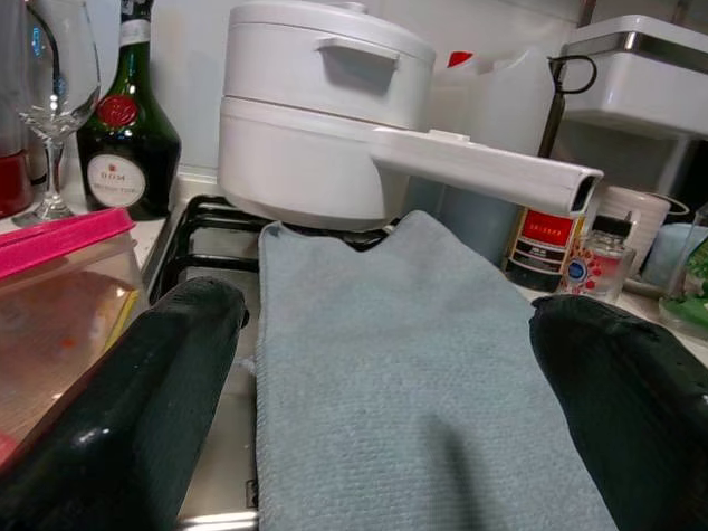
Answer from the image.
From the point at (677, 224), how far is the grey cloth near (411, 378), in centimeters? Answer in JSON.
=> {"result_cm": 58.7}
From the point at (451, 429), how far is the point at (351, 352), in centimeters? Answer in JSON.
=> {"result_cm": 4.9}
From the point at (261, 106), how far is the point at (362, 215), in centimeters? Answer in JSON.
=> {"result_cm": 12.1}
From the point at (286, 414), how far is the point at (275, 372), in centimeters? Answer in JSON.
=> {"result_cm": 2.1}
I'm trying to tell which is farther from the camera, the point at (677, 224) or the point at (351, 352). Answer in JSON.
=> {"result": "point at (677, 224)"}
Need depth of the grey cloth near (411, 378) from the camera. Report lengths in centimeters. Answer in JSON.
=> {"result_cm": 17.3}
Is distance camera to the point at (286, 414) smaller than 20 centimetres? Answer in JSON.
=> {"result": true}
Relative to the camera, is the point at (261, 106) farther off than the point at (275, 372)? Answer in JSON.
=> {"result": true}
